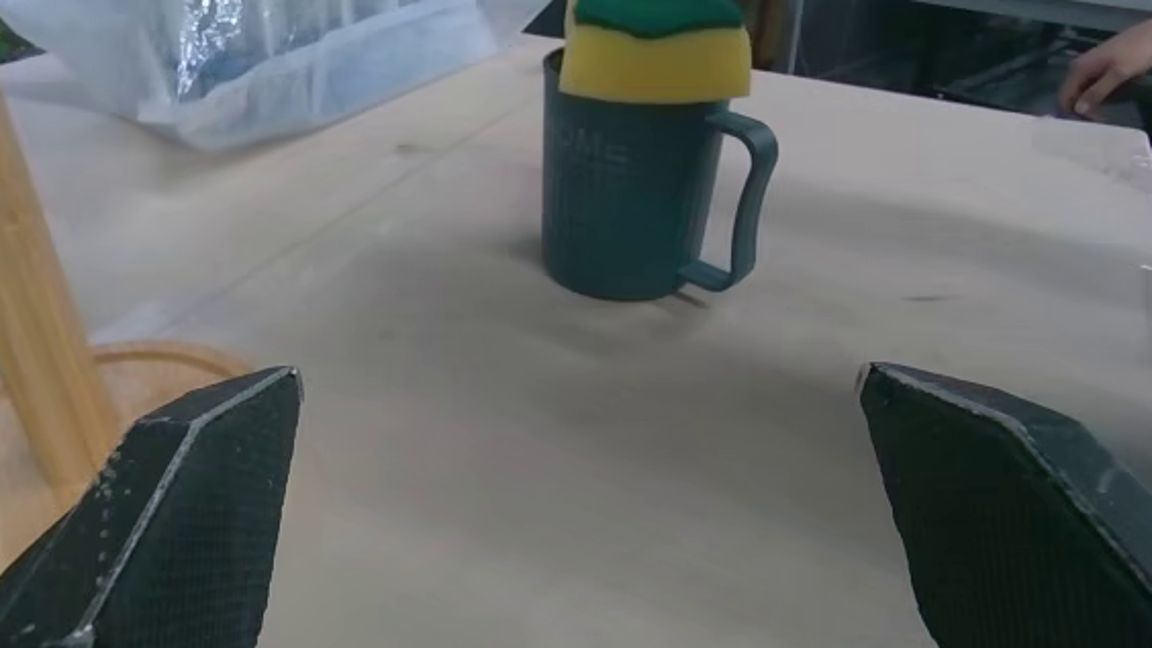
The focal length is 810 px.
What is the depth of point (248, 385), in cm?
8.7
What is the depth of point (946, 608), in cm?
8.1
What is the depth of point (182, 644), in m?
0.067
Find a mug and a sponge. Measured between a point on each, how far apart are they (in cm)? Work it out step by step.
Mug: pixel (628, 166), depth ≈ 31.4 cm
Sponge: pixel (652, 35), depth ≈ 27.6 cm
Gap in the image plane ≈ 3.7 cm
Depth gap = 31.4 - 27.6 = 3.8 cm
Distance = sqrt(gap in the image plane^2 + depth gap^2) = sqrt(3.7^2 + 3.8^2) = 5.3 cm
